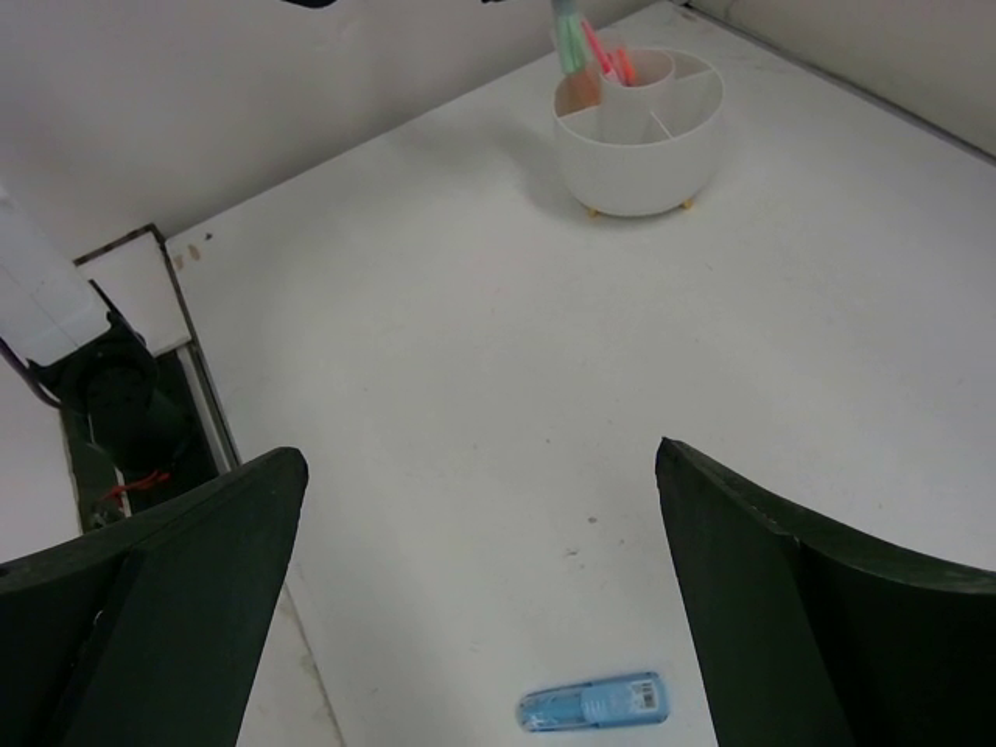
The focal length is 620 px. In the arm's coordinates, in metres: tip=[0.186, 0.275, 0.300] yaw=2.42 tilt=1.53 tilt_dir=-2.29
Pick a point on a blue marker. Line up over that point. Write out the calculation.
Blue marker: at (634, 699)
Spot straight below the gripper: (563, 686)
Error right in the image ~ 0.040 m
Error up in the image ~ -0.010 m
Image right, in the arm's axes = (cos(yaw), sin(yaw)) = (cos(2.42), sin(2.42)) = (-0.751, 0.661)
Image up, in the arm's axes = (-sin(yaw), cos(yaw)) = (-0.661, -0.751)
Move = error right * image right + error up * image up = 0.040 * (-0.751, 0.661) + (-0.010) * (-0.661, -0.751) = (-0.023, 0.034) m
Goal = tip + move = (0.186, 0.275) + (-0.023, 0.034) = (0.163, 0.309) m
Length of the move = sqrt((-0.023)**2 + 0.034**2) = 0.041 m
Lined up before moving (within 0.02 m)? 0.041 >= 0.02, so no
